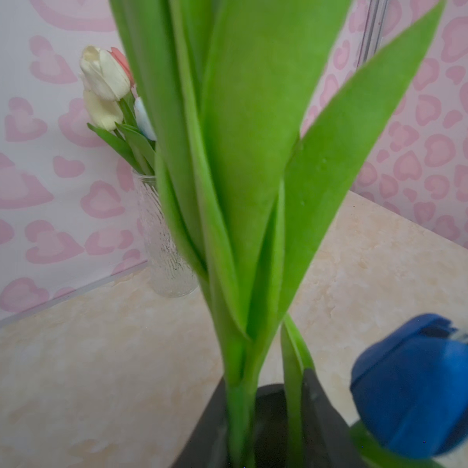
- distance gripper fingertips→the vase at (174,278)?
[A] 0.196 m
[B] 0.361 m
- [B] 0.361 m
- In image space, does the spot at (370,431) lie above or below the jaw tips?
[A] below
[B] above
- [A] below
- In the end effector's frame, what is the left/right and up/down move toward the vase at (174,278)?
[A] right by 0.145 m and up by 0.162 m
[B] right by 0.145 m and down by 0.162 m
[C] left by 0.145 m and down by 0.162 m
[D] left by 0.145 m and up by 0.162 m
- [C] left by 0.145 m and down by 0.162 m
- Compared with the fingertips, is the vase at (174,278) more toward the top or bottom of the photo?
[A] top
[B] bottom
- [A] top
